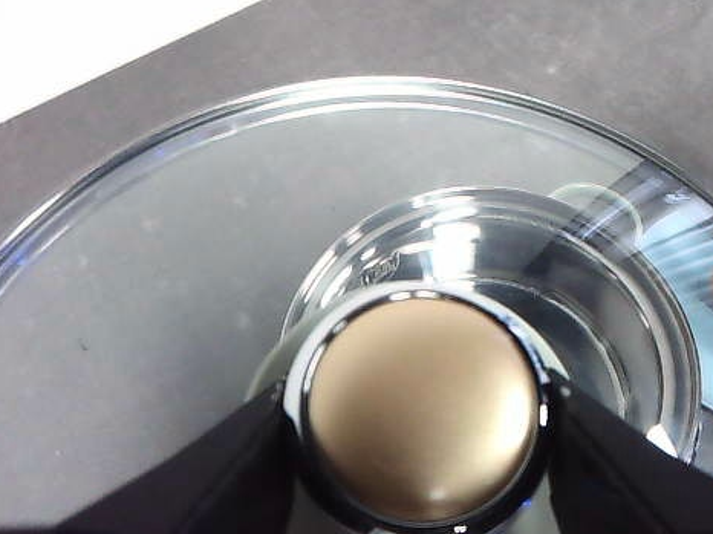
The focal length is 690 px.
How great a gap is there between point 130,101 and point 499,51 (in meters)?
0.384

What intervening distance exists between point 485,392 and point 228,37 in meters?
0.737

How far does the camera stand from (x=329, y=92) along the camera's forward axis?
0.657ft

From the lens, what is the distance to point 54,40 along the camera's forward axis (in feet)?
2.317

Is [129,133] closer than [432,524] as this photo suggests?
No

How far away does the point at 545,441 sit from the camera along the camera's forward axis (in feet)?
0.372

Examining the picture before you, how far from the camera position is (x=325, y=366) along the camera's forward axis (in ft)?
0.359

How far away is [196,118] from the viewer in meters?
0.194

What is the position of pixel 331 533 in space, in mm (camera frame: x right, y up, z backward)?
(-4, -45, -120)

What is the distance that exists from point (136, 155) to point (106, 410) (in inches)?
16.15

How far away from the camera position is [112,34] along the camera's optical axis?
2.410 feet

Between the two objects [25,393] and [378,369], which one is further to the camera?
[25,393]

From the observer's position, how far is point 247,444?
0.103 meters

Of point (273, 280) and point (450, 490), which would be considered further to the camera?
point (273, 280)

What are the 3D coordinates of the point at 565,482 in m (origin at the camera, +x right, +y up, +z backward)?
(0.033, -0.034, -0.108)

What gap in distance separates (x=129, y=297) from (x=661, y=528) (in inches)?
20.10

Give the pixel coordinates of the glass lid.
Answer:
(150, 270)

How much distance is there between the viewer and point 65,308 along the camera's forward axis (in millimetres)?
560
